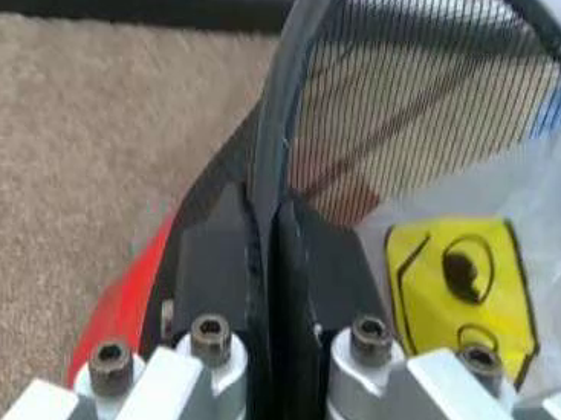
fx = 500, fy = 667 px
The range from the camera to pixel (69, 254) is 363 mm.
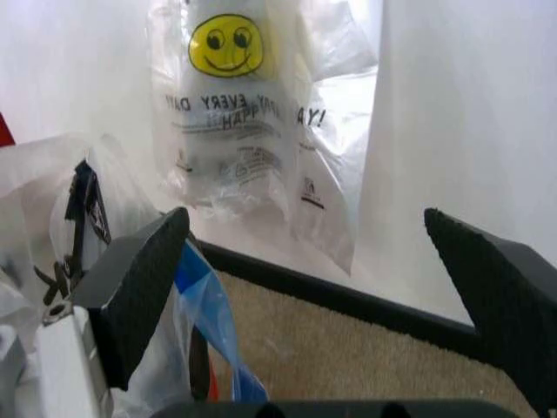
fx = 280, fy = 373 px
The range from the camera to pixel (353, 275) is 507 mm.
